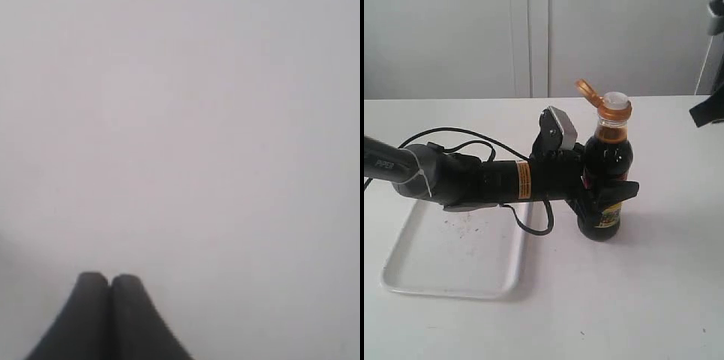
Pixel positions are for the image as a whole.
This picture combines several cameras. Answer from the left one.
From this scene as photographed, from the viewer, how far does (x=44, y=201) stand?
333 mm

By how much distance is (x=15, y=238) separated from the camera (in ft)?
1.056

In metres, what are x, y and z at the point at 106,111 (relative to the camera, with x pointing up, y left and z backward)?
(0.046, 0.049, -0.361)

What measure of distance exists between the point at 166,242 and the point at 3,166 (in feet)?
0.374

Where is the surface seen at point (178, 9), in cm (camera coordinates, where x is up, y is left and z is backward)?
(12.5, 0.1, -40.0)

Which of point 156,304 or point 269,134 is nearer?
point 156,304

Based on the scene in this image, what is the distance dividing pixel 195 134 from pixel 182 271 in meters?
0.093

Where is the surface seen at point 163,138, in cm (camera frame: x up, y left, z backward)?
(2.8, 1.1, -36.5)

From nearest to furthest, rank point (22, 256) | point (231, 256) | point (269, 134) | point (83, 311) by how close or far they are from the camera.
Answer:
point (83, 311) → point (22, 256) → point (231, 256) → point (269, 134)

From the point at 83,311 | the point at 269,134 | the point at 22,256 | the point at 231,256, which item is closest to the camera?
the point at 83,311

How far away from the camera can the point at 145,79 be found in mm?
375

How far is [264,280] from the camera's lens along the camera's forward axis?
1.149 ft

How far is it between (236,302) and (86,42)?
20.1 centimetres

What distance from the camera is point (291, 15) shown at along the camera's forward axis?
42.0cm

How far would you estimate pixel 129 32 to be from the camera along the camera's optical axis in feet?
1.262

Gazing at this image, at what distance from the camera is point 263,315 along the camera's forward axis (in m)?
0.343

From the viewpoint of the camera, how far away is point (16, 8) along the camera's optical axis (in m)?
0.371

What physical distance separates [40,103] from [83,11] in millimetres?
79

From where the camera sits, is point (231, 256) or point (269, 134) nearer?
point (231, 256)

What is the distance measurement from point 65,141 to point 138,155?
0.160 ft

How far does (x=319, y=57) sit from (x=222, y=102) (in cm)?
8.5

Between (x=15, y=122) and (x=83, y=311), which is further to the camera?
(x=15, y=122)

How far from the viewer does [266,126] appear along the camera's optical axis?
1.263ft
